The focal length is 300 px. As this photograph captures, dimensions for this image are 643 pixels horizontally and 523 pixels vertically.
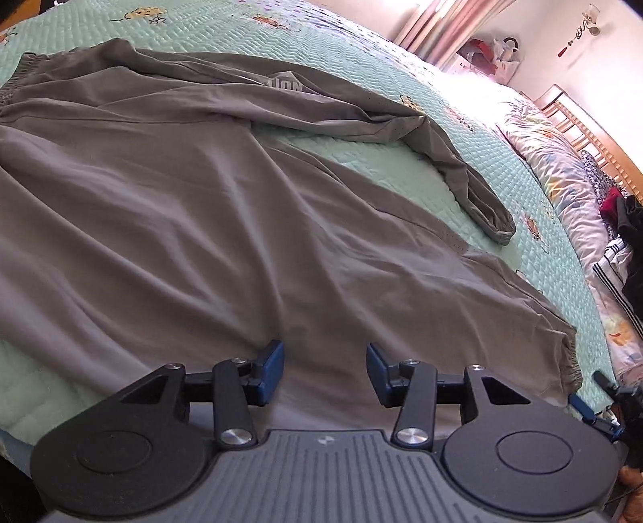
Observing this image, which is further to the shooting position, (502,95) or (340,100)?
(502,95)

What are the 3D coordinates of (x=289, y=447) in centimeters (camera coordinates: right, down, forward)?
(-0.8, 3.6, 5.6)

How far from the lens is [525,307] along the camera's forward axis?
0.281 metres

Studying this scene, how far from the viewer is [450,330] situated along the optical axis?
0.213 m

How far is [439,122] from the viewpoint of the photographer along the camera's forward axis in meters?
0.559

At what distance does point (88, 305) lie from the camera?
0.107 m

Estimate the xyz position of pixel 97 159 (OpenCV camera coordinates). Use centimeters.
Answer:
(-14.8, -7.7, 14.3)

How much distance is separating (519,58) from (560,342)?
2.633 m

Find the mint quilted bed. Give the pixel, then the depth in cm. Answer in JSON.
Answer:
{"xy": [362, 73], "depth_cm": 51.3}

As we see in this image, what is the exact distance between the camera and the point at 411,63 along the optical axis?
102.2 centimetres

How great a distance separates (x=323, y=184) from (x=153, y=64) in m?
0.213

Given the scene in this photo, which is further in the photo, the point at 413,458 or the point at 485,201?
the point at 485,201

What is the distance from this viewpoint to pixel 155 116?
0.174 metres

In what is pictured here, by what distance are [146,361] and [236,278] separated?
0.063 m

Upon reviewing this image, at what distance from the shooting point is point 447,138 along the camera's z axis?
1.276 ft

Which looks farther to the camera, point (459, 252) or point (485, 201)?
point (485, 201)

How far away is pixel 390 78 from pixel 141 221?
2.230 ft

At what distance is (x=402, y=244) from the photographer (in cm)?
23.7
